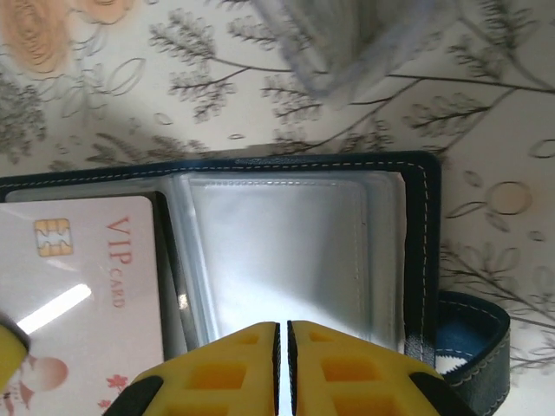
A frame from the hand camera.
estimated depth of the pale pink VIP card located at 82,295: 106 mm
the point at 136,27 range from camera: 111 mm
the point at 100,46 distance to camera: 119 mm
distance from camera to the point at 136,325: 110 mm
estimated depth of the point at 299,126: 99 mm
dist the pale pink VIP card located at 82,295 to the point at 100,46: 86 mm
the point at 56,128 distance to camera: 140 mm
